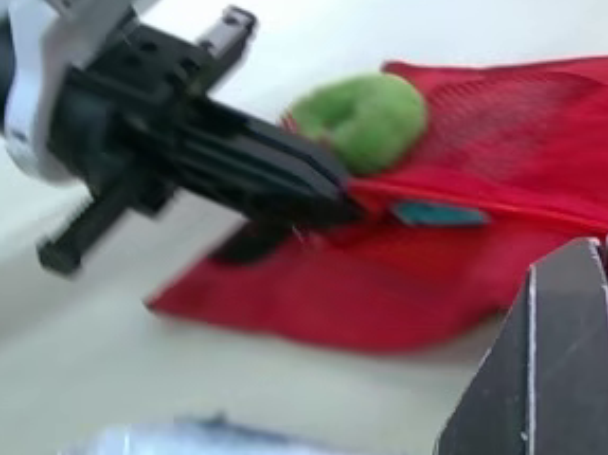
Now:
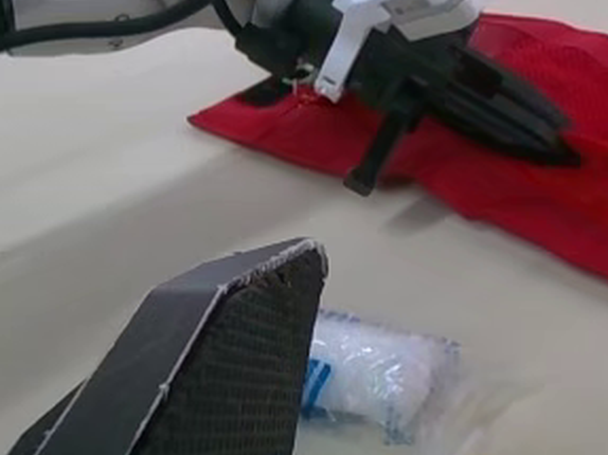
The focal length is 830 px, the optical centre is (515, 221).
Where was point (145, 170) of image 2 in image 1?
hidden
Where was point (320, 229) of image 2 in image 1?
hidden
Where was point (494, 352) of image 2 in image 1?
out of view
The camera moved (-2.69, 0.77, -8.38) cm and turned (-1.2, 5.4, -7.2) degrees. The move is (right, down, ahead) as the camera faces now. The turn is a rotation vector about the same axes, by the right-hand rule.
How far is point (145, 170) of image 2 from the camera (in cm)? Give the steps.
In image 1: hidden, so can't triangulate
Estimated depth ≈ 40.8 cm
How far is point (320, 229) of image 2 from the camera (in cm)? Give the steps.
In image 1: hidden, so can't triangulate
Estimated depth ≈ 36.3 cm
